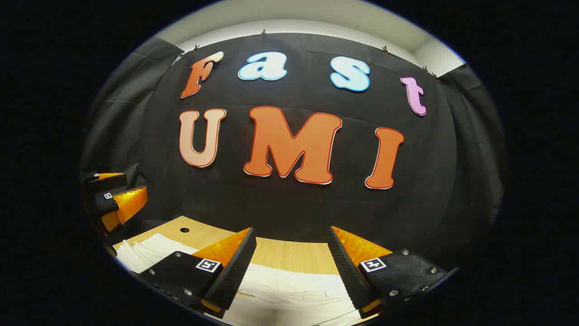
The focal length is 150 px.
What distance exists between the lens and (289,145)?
52.3cm

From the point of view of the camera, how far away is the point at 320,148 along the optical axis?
0.524 meters

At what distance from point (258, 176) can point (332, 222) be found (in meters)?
0.411

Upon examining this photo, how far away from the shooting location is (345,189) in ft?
1.860

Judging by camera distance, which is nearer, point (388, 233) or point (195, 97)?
point (195, 97)

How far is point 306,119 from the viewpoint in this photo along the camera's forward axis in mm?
513

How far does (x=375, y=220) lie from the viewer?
0.604 meters

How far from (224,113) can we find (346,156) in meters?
0.531

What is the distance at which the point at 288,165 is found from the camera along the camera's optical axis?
53.8 cm

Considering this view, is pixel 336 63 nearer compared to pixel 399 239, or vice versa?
pixel 336 63

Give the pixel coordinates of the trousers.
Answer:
(294, 289)

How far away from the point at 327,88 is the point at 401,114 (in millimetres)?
388

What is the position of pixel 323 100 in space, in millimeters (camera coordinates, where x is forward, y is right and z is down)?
(505, 128, -295)

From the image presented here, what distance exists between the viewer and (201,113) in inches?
20.14

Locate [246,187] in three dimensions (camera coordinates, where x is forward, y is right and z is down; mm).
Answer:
(575, -181, 99)

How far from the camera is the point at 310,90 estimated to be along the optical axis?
1.644ft

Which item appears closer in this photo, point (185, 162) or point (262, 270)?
point (262, 270)

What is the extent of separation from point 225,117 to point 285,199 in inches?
18.05
